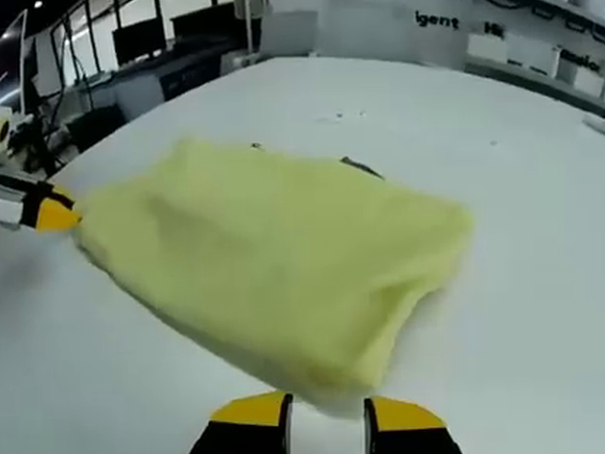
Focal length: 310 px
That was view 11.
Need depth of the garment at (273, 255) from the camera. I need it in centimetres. 20.2 centimetres
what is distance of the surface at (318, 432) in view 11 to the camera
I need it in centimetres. 12.4 centimetres
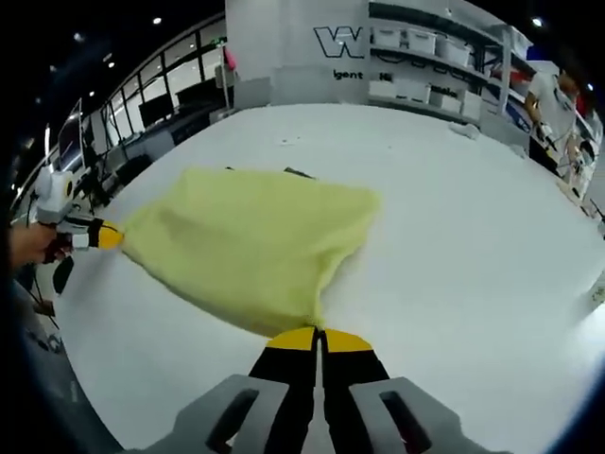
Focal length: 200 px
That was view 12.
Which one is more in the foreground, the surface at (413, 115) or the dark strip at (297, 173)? the dark strip at (297, 173)
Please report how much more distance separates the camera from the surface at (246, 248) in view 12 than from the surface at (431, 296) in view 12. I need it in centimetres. 3.6 centimetres
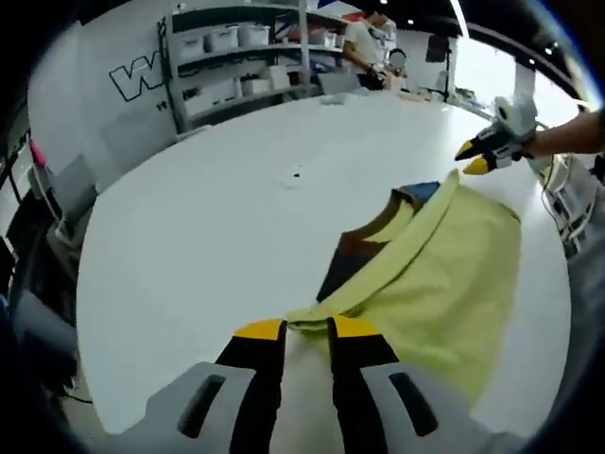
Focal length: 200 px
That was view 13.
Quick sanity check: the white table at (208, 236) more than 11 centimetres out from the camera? yes
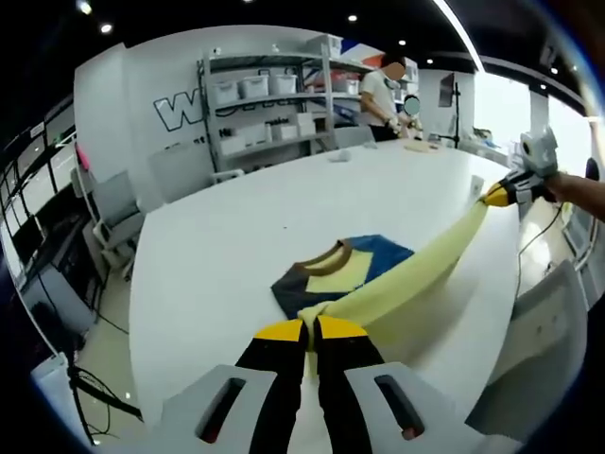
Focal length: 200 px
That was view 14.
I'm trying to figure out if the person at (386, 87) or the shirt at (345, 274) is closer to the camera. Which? the shirt
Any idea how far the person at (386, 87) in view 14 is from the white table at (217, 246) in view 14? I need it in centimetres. 189.3 centimetres
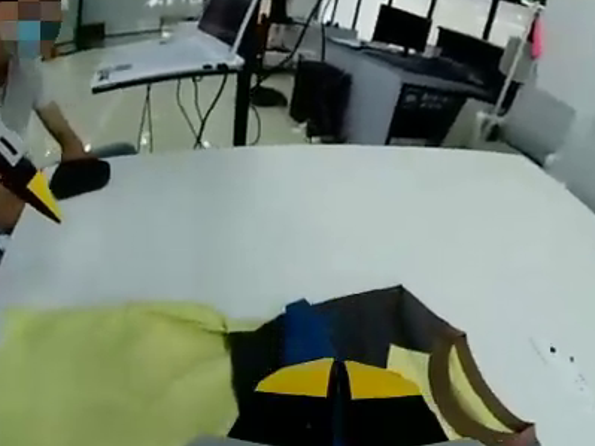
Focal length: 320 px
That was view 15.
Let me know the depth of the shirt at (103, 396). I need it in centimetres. 17.7 centimetres
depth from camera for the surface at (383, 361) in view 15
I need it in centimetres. 23.8 centimetres
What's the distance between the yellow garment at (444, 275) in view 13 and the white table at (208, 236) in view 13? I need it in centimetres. 28.9 centimetres
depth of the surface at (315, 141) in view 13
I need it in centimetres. 45.0 centimetres
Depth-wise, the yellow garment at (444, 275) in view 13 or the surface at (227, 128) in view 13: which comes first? the yellow garment at (444, 275) in view 13
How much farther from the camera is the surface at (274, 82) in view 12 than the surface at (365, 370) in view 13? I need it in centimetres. 104.3 centimetres
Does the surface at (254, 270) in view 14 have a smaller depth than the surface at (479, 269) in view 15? no
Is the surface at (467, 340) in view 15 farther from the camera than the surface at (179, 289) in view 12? yes
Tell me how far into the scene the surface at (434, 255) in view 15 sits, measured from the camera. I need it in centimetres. 35.9 centimetres
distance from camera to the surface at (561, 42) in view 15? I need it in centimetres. 138.1 centimetres
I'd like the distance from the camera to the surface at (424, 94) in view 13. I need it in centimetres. 128.8 centimetres
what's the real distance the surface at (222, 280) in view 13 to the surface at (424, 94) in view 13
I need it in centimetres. 202.7 centimetres
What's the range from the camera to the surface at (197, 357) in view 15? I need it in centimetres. 22.0 centimetres
